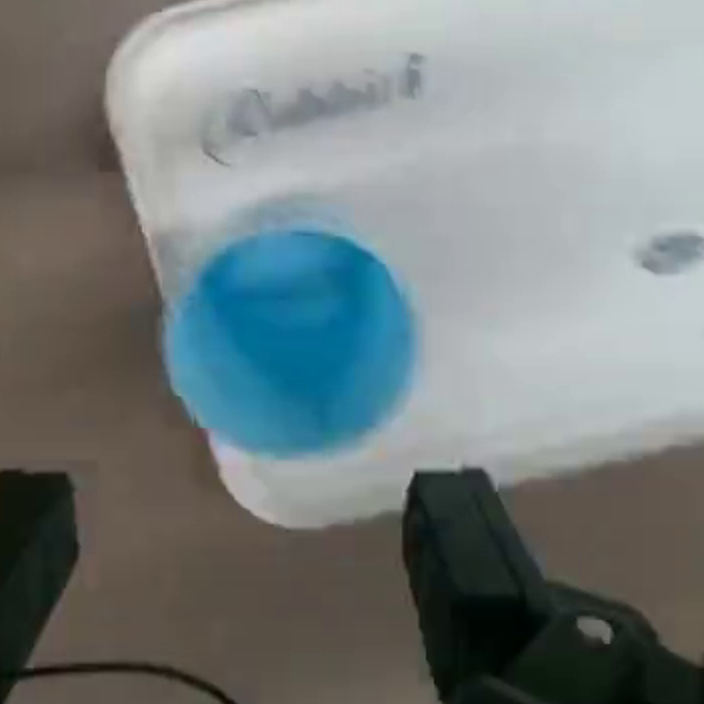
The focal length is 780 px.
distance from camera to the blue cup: 24.9 cm.
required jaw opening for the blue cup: 7.6 cm.
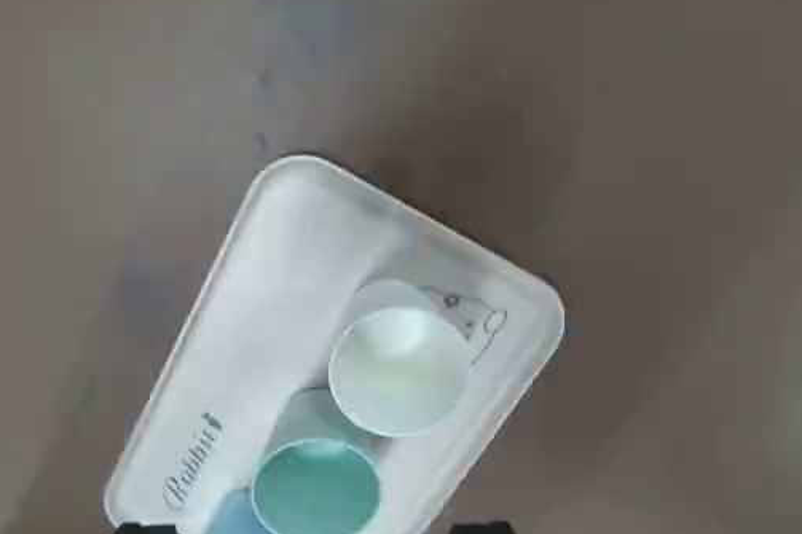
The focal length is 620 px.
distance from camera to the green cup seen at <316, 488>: 40.1 cm.
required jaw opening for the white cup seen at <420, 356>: 8.0 cm.
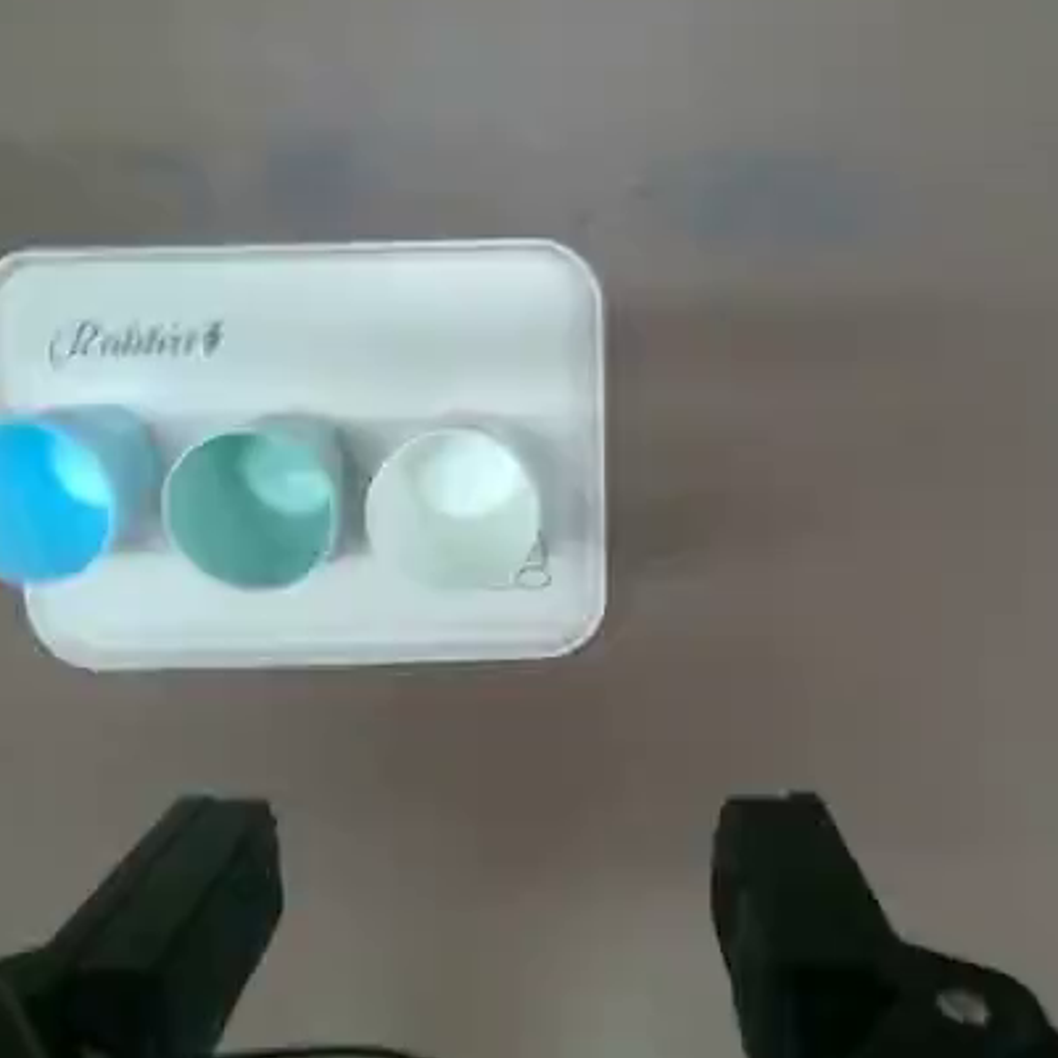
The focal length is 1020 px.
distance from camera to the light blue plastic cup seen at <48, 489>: 47.1 cm.
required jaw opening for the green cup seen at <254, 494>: 8.3 cm.
